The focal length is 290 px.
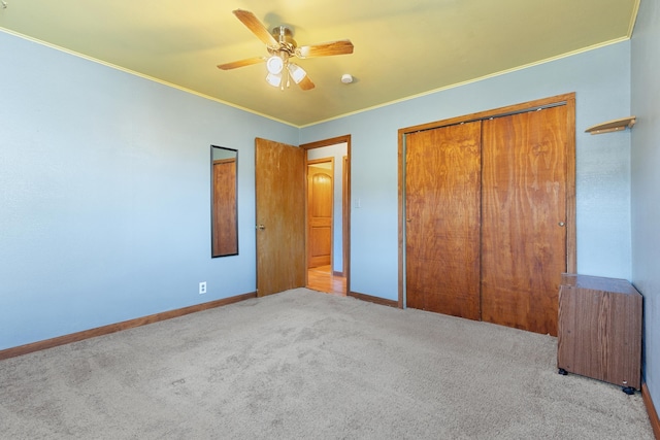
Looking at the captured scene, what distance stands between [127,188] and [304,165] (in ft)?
7.83

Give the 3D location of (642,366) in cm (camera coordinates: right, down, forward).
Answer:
(187, 88, 174)

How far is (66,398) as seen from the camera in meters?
1.70

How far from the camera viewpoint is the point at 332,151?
5430 millimetres

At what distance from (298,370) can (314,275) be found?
3407mm

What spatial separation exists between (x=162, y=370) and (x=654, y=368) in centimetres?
287

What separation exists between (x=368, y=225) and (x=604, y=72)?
2544 mm

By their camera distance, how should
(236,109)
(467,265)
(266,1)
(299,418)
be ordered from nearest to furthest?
(299,418), (266,1), (467,265), (236,109)

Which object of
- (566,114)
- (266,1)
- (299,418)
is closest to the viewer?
(299,418)

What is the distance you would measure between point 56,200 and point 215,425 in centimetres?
222

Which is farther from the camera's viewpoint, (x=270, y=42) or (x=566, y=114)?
(x=566, y=114)

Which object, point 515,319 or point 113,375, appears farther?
point 515,319

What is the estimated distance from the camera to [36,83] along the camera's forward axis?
7.50 feet

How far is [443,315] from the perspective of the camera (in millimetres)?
3143

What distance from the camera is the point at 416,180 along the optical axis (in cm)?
336

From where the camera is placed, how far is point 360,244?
3822mm

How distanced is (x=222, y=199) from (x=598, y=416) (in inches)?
142

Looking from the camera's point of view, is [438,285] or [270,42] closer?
[270,42]

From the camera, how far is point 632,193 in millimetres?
2125

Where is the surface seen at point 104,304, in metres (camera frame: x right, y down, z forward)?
(-2.03, 0.76, 2.62)

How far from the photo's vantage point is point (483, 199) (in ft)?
9.59

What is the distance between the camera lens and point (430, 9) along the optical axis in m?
1.93

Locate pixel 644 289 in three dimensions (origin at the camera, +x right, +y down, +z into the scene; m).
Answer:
(1.91, 0.42, 1.77)
